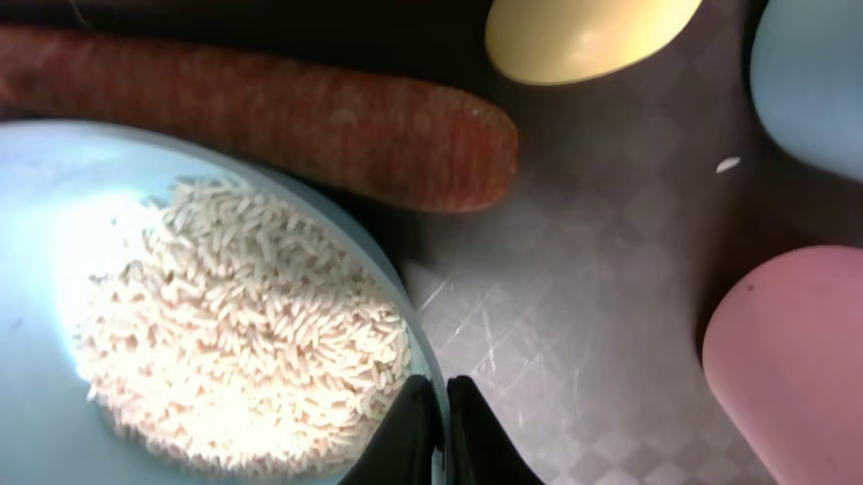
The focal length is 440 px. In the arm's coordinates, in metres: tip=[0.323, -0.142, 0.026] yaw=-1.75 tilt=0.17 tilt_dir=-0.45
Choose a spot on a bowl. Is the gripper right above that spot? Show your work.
Bowl: at (82, 169)
Spot straight below the gripper: (427, 350)
Offset right in the picture ≈ -0.079 m
Offset up in the picture ≈ 0.047 m
Picture right, in the arm's axes = (cos(yaw), sin(yaw)) = (cos(-1.75), sin(-1.75)) = (-0.178, -0.984)
Picture up, in the arm's axes = (-sin(yaw), cos(yaw)) = (0.984, -0.178)
Move = offset right × picture right + offset up × picture up = -0.079 × (-0.178, -0.984) + 0.047 × (0.984, -0.178) = (0.060, 0.069) m
Target = tip + move = (0.323, -0.142) + (0.060, 0.069) = (0.383, -0.073) m
Length of the move = √(0.060² + 0.069²) = 0.091 m
Lined up (within 0.02 m)? 0.091 ≥ 0.02, so no
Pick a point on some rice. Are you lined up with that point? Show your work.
Rice: at (240, 337)
Spot straight below the gripper: (427, 350)
Offset right in the picture ≈ -0.050 m
Offset up in the picture ≈ 0.001 m
Picture right, in the arm's axes = (cos(yaw), sin(yaw)) = (cos(-1.75), sin(-1.75)) = (-0.178, -0.984)
Picture up, in the arm's axes = (-sin(yaw), cos(yaw)) = (0.984, -0.178)
Move = offset right × picture right + offset up × picture up = -0.050 × (-0.178, -0.984) + 0.001 × (0.984, -0.178) = (0.010, 0.049) m
Target = tip + move = (0.323, -0.142) + (0.010, 0.049) = (0.333, -0.093) m
Length of the move = √(0.010² + 0.049²) = 0.050 m
Lined up (within 0.02 m)? 0.050 ≥ 0.02, so no
